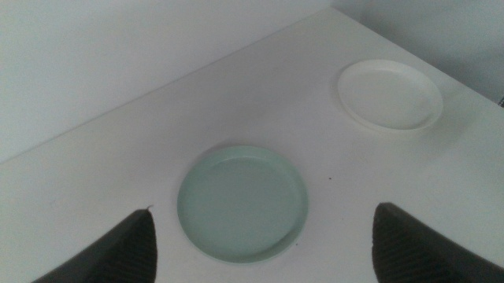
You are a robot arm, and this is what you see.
Since the green bowl located at (242, 202) won't move, the white bowl located at (388, 95) must go to the left in the image to meet it.
Vertical direction in the photo, the white bowl located at (388, 95) to the green bowl located at (242, 202): down.
